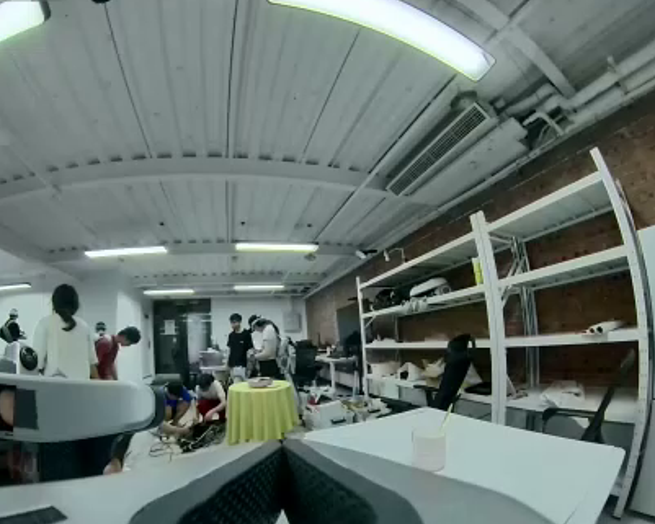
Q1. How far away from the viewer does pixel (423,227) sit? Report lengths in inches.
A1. roughly 135.7 inches

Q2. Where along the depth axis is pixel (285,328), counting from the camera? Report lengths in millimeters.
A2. roughly 6130 millimeters

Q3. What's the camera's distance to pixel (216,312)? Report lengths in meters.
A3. roughly 5.444 meters

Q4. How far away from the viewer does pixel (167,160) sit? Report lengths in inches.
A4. roughly 81.6 inches

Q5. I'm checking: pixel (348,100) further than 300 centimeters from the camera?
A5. no

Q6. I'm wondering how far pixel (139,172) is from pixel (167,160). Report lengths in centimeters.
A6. roughly 28.6 centimeters

